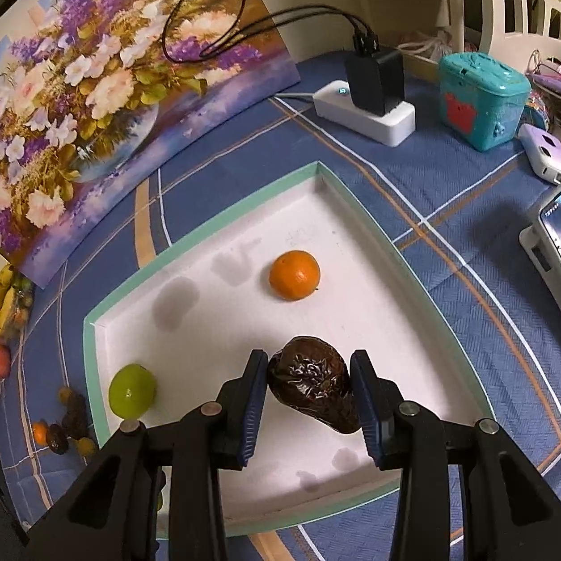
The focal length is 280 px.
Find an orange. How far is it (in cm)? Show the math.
Location: (293, 277)
Opposite edges: (277, 293), (313, 257)
Span in pixels = sqrt((313 - 277)**2 + (293 - 257)**2) = 51 px
Physical span ~ 3.4 cm
Depth = focal length * physical span / span in pixels = 280 * 3.4 / 51 = 18.7 cm
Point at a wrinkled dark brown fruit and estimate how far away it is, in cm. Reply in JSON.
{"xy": [308, 378], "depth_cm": 10.3}
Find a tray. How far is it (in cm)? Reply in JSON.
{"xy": [189, 318], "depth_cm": 21.7}
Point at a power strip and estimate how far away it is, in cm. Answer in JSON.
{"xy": [395, 126], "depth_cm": 21.6}
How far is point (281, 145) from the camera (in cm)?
27.3
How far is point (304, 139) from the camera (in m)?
0.268
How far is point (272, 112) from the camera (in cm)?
30.7
